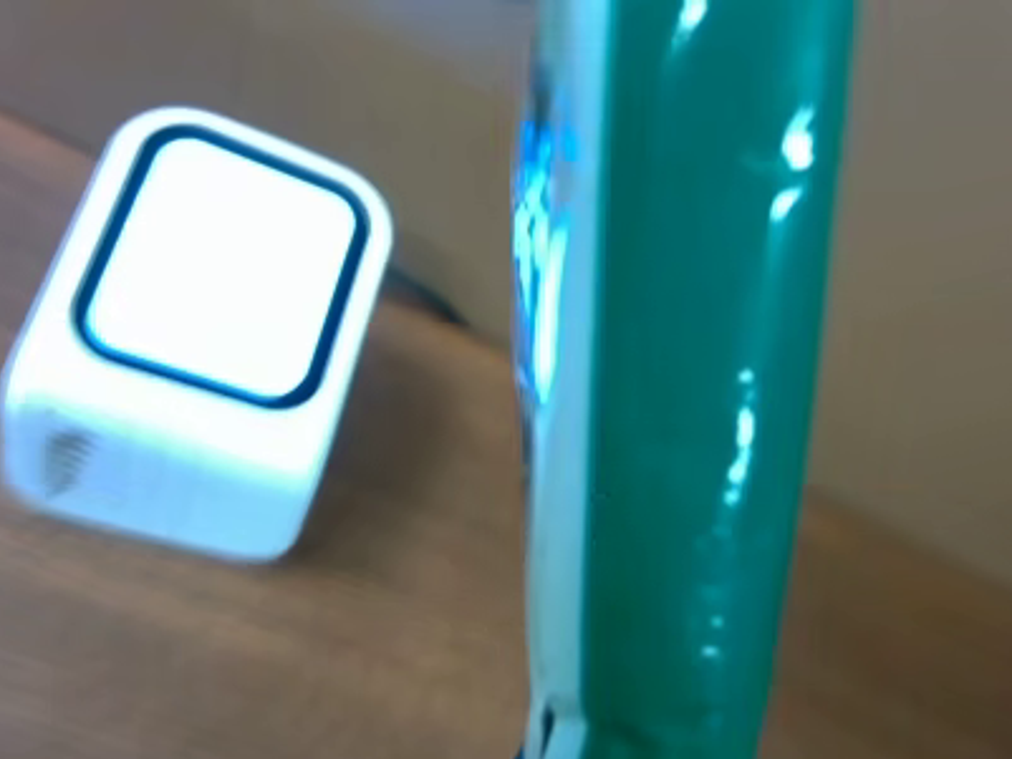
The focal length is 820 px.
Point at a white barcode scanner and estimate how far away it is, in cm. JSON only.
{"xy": [182, 364], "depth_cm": 24.7}
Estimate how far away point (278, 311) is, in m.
0.264
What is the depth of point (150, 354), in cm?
24.4
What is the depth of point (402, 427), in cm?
35.2
